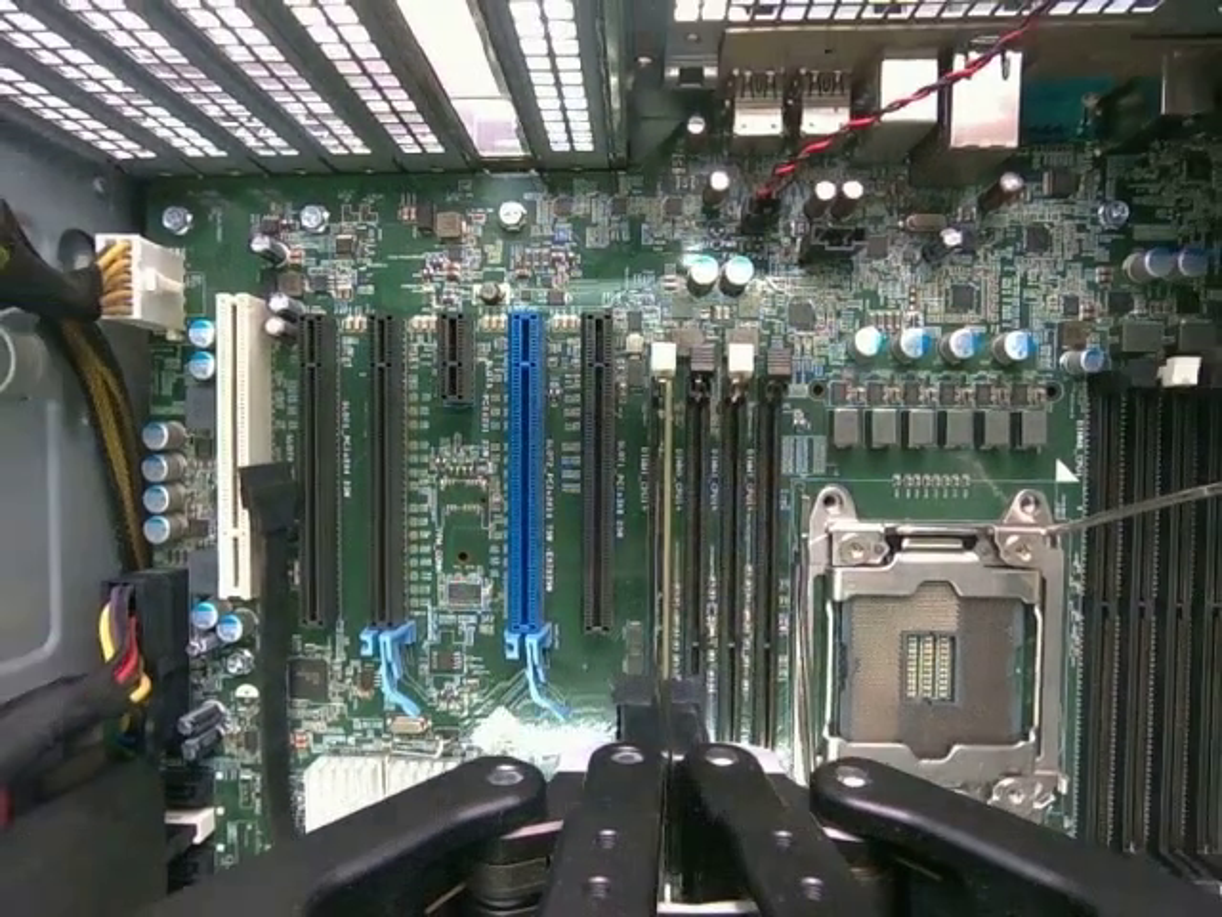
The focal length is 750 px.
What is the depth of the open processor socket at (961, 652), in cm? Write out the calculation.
Actual span ≈ 7.0 cm
Edge pixels: (822, 650), (1064, 654)
Apparent span = √((1064 − 822)² + (654 − 650)²) = 242 px
Distance from the camera = focal length × actual span / apparent span = 750 × 7.0 / 242 = 21.7 cm
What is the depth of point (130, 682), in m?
0.180
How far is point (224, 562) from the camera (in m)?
0.210
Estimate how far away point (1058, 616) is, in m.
0.213
